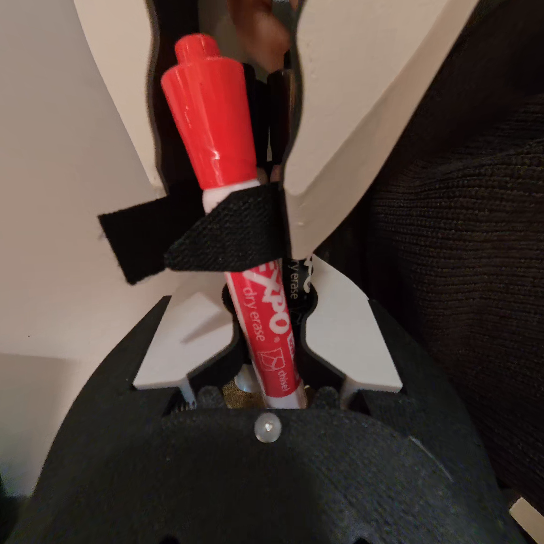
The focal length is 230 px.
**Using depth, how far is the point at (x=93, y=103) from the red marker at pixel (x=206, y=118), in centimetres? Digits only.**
11.6

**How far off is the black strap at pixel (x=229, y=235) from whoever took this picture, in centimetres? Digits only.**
5.4

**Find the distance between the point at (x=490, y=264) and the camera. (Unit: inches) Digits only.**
5.7

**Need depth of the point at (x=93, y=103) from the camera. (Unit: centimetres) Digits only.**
11.7

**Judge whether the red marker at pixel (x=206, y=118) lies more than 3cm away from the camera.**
Yes

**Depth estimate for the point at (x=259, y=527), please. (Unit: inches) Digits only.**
1.5

